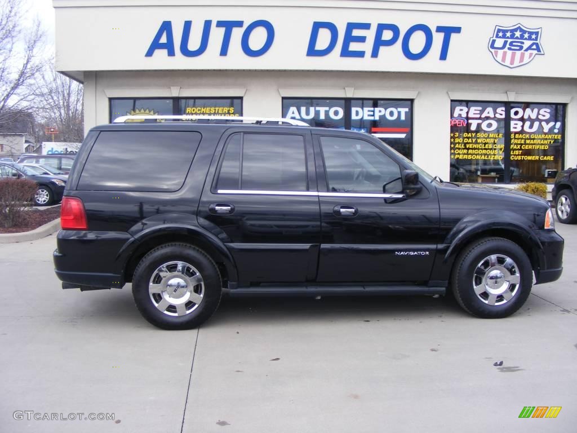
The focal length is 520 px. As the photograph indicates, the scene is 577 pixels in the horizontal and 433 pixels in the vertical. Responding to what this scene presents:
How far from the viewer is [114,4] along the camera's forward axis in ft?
39.5

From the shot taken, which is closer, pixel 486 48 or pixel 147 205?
pixel 147 205

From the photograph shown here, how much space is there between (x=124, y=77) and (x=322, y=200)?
953 cm

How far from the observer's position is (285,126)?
5.36 metres

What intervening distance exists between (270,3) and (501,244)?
9.02m

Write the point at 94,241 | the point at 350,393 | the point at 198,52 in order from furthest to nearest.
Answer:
the point at 198,52 > the point at 94,241 > the point at 350,393

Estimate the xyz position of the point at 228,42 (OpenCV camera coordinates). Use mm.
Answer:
(-1405, -4069, 12180)

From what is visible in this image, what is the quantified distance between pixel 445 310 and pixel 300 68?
8.17 meters

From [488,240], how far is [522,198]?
0.62 meters

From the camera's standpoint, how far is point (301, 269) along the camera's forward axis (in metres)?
5.09

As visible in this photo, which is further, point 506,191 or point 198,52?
point 198,52

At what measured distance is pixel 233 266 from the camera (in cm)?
503

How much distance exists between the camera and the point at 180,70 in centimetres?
1262

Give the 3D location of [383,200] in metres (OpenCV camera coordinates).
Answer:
(0.94, -0.16, 5.16)

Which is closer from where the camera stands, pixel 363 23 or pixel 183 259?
pixel 183 259

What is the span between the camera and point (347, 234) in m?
5.08

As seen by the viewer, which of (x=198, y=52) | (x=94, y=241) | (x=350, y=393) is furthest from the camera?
(x=198, y=52)

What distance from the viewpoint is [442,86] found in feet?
43.9

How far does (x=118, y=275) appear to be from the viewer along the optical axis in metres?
5.01

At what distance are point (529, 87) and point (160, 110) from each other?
380 inches

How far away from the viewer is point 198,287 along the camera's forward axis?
16.6ft

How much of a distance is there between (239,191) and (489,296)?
9.08ft

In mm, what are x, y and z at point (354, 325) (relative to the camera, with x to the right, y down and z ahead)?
(667, 1108, 5285)
